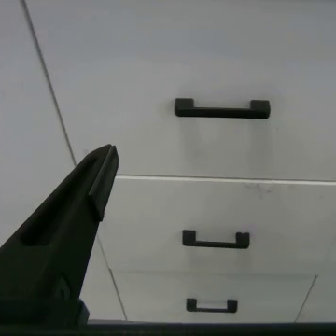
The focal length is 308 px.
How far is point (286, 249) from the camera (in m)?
0.47
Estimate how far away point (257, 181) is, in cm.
39.2
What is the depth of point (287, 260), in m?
0.49
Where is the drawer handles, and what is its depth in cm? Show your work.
Location: (223, 110)
Opposite edges: (173, 107), (270, 109)
Size in the image = √((270 - 173)² + (109 - 107)²) = 97 px
Physical size ≈ 9.6 cm
Depth = focal length × physical size / size in the image = 308 × 9.6 / 97 = 30.5 cm
